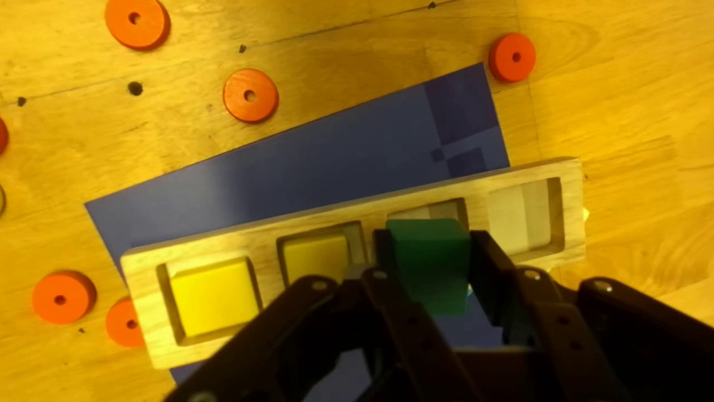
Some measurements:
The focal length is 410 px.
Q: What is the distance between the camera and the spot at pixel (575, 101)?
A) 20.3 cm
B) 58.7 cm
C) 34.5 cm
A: C
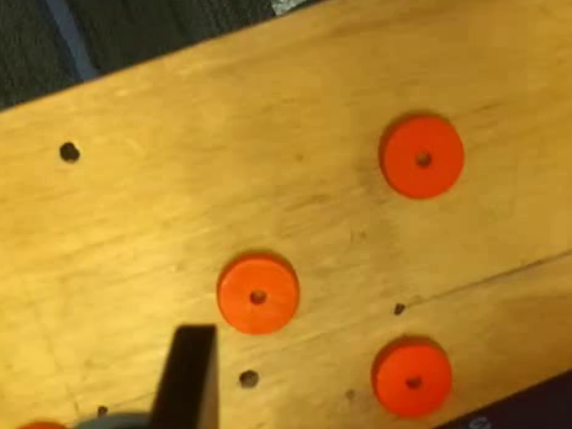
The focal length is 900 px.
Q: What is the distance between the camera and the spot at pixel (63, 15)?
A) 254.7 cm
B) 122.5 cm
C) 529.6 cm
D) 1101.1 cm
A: B
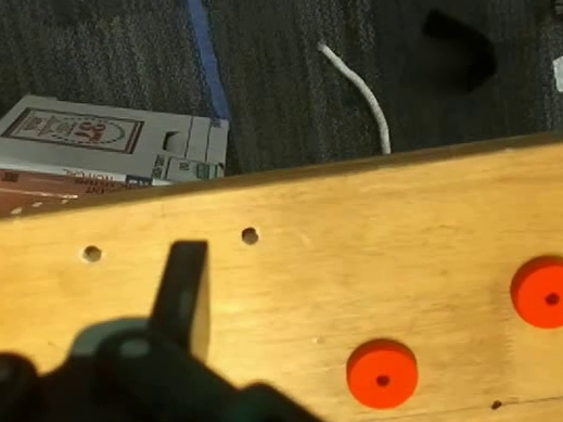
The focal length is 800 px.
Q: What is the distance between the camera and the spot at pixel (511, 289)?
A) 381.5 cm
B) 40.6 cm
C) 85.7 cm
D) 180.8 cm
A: B
